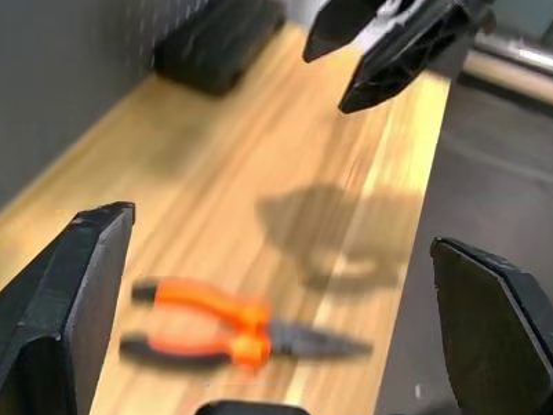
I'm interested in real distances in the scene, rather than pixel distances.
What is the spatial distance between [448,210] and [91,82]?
116.0 cm

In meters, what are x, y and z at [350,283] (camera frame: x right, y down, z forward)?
(0.053, 0.056, 0.397)

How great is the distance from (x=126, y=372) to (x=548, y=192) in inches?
58.05

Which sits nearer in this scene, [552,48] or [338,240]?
[338,240]

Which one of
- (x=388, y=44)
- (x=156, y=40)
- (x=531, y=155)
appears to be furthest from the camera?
(x=531, y=155)

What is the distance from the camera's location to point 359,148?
52.7 centimetres

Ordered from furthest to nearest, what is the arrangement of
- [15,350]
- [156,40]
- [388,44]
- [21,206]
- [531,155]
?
[531,155] → [156,40] → [21,206] → [388,44] → [15,350]

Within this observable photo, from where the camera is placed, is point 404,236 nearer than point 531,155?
Yes

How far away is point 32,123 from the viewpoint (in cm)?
37.2

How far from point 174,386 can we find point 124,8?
305 millimetres

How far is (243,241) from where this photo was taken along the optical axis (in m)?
0.41

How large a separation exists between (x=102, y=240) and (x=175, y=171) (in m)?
0.36

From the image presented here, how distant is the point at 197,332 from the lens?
34.4cm

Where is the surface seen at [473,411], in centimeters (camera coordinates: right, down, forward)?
(3.6, 3.8, 10.1)

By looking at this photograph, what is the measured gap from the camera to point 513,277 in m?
0.10

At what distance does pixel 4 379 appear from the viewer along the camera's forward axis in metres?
0.07

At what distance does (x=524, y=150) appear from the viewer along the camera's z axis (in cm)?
162.4

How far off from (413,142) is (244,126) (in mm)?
173

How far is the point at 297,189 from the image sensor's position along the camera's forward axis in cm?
46.5

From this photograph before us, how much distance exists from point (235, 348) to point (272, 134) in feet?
0.79

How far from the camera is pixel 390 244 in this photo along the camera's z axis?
433mm

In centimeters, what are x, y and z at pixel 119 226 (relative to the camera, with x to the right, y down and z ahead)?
(-3.3, 0.4, 11.0)
